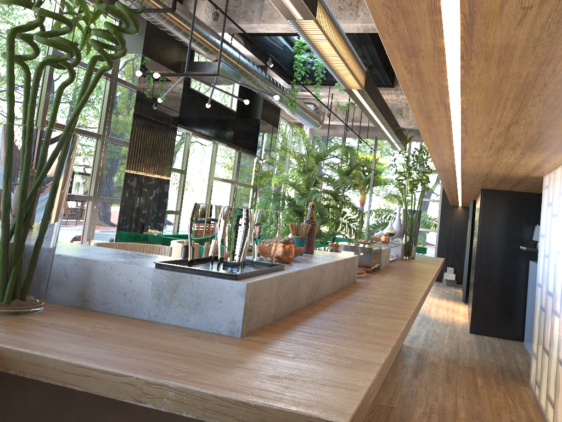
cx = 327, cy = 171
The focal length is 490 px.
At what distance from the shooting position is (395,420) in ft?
11.6

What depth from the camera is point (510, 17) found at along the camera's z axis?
139cm

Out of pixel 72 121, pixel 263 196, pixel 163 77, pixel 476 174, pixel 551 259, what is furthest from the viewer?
pixel 263 196

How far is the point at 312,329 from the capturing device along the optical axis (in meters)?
1.54

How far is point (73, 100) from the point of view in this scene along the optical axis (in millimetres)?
5978

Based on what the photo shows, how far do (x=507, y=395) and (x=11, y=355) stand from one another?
4.29 m

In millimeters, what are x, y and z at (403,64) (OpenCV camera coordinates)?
(297, -419, 1902)

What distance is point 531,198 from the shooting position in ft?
22.2

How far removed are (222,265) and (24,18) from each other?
17.0 ft

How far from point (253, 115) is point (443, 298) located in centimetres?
546

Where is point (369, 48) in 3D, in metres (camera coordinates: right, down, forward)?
(0.64, -1.91, 7.56)

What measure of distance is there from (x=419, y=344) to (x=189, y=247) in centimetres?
493

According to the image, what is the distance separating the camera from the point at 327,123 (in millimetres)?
13651

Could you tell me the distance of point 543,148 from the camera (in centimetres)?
336

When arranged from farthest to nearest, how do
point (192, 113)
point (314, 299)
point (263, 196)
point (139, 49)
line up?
point (263, 196)
point (192, 113)
point (139, 49)
point (314, 299)

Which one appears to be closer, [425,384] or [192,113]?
[425,384]

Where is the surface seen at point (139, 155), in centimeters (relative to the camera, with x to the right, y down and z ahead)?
(-254, -23, 657)

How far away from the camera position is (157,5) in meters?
5.63

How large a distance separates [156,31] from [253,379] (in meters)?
6.53

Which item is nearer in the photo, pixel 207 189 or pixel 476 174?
pixel 476 174

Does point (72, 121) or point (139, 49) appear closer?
point (72, 121)

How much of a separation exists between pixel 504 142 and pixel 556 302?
1.42 m

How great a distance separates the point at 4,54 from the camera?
147 cm
